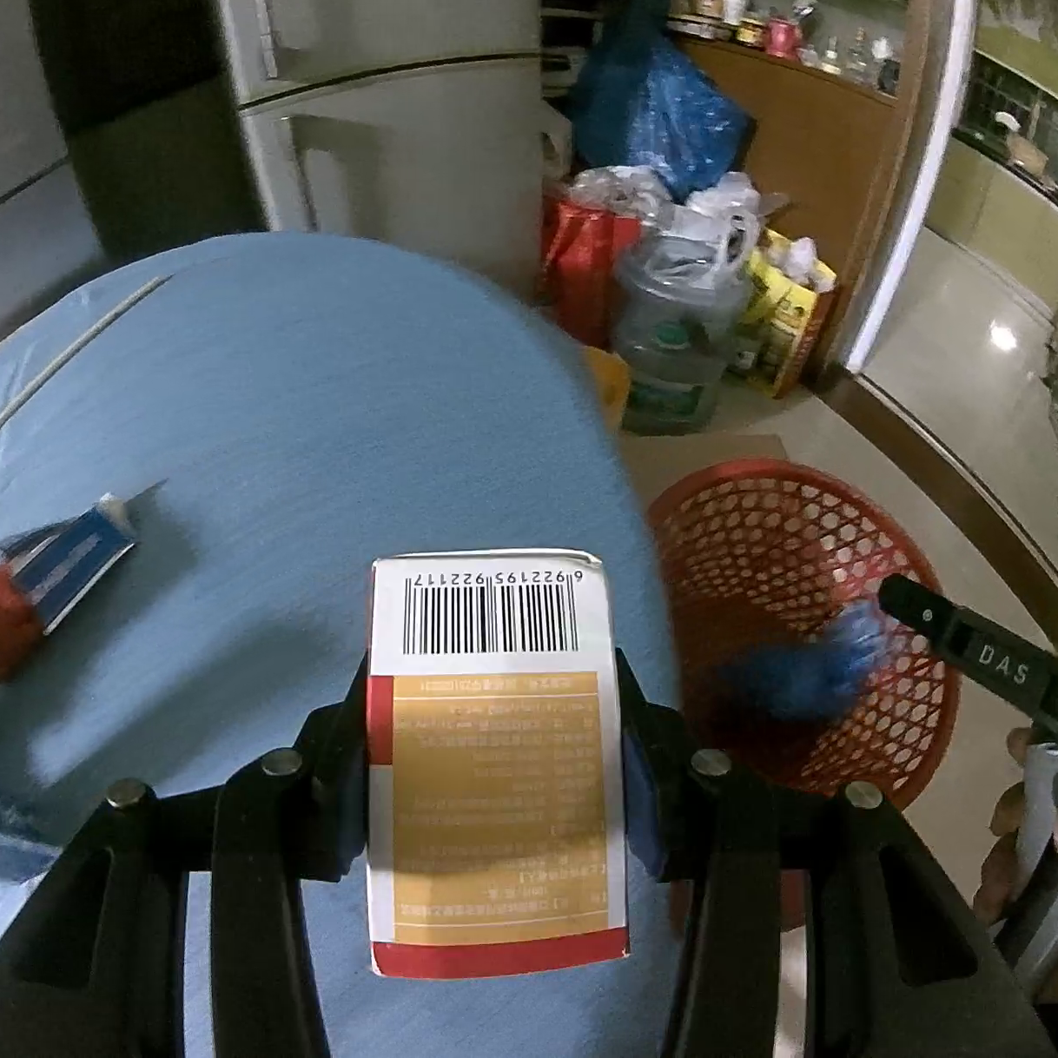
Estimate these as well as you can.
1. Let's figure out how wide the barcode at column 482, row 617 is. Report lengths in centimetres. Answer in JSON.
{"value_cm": 1.3}
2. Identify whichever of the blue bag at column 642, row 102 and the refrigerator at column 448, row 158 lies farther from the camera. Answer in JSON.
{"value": "blue bag"}
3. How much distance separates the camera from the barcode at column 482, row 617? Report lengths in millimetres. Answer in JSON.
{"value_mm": 99}
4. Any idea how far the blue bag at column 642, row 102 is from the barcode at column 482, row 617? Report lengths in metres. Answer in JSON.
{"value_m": 1.307}
